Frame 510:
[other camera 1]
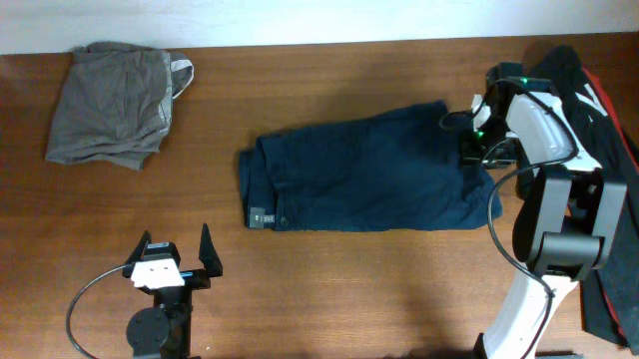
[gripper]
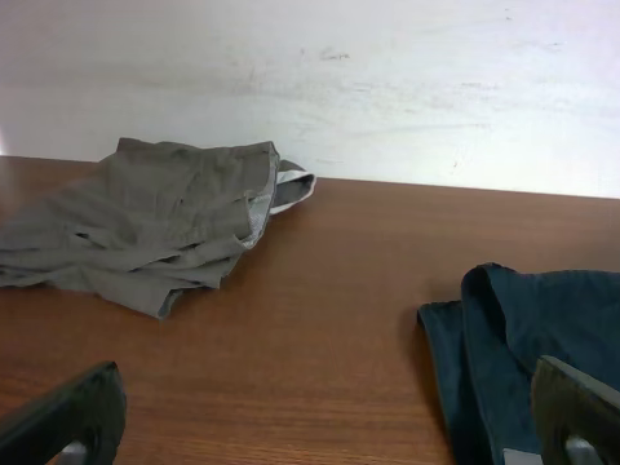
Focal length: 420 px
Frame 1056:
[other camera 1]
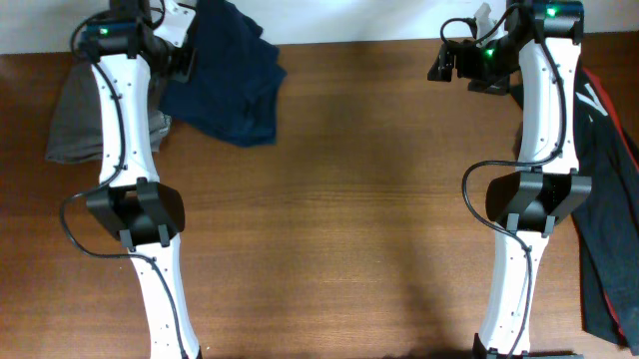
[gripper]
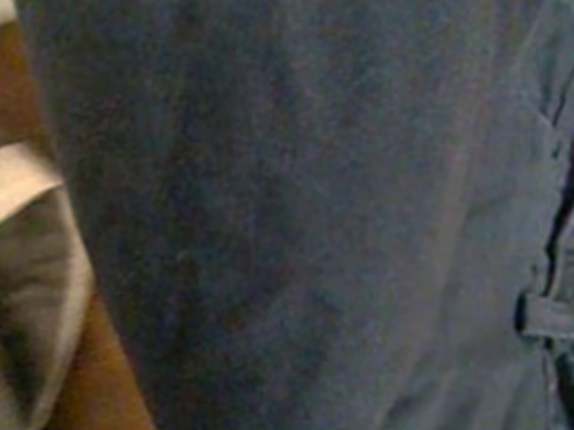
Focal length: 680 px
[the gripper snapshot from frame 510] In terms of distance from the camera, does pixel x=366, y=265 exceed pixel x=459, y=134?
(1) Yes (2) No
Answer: 2
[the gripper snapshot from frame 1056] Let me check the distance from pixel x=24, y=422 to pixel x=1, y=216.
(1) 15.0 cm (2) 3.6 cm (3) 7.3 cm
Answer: 3
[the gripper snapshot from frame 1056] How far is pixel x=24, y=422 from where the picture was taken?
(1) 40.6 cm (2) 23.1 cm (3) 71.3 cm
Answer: 2
